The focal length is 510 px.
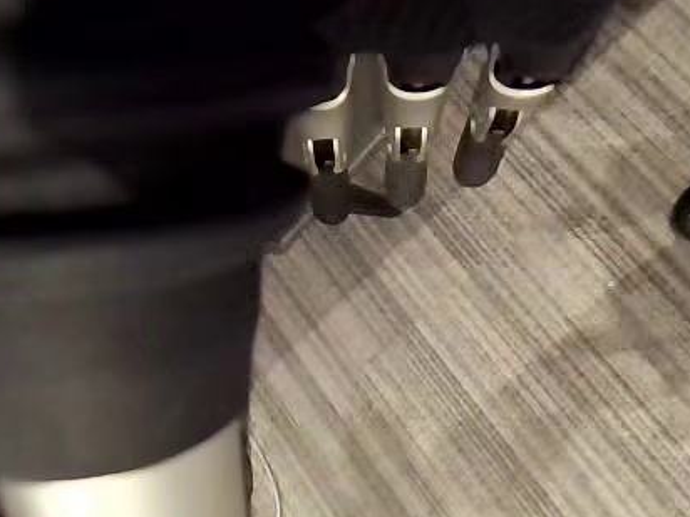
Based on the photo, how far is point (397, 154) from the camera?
0.473ft

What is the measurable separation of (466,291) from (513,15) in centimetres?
62.4

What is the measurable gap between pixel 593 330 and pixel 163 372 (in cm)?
62.0

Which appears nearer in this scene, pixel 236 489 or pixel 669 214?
pixel 236 489

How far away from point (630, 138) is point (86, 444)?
65.7 centimetres

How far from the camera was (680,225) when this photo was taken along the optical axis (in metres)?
0.566

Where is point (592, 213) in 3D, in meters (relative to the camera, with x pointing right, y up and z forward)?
(0.292, 0.052, 0.611)

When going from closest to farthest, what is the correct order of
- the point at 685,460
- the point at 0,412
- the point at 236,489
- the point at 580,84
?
1. the point at 0,412
2. the point at 236,489
3. the point at 685,460
4. the point at 580,84

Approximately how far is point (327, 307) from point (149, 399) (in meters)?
0.698

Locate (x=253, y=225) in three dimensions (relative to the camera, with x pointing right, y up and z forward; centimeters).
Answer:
(-1.2, 0.4, 6.6)

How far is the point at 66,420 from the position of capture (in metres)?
0.074

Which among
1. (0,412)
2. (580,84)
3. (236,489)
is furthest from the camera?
(580,84)

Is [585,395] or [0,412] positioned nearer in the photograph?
[0,412]

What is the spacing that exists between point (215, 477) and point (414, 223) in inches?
25.29

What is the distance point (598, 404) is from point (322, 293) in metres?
0.401

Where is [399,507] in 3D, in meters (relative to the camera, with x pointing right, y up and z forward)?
(0.079, -0.358, 0.697)

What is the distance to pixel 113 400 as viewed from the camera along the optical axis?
0.245 feet

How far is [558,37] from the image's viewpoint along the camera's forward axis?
80 millimetres

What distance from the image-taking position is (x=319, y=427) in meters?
0.768

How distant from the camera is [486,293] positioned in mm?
662

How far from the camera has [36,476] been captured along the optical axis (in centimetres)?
7.8

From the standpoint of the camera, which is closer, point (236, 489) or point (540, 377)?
point (236, 489)

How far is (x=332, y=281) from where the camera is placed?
0.770 meters
